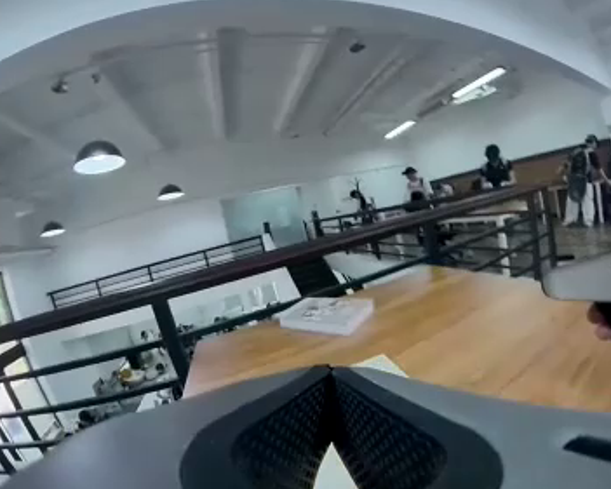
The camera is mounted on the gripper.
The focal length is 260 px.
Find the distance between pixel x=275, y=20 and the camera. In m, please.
About 1.098 metres from the camera.
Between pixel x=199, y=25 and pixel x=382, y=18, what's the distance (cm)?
Roughly 99.5 centimetres in a straight line.
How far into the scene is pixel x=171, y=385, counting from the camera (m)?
It's 1.027 metres away.
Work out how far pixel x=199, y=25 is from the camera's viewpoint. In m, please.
1.011 metres from the camera.
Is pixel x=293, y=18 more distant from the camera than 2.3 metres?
no
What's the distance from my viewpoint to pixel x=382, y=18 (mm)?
Approximately 1172 millimetres.
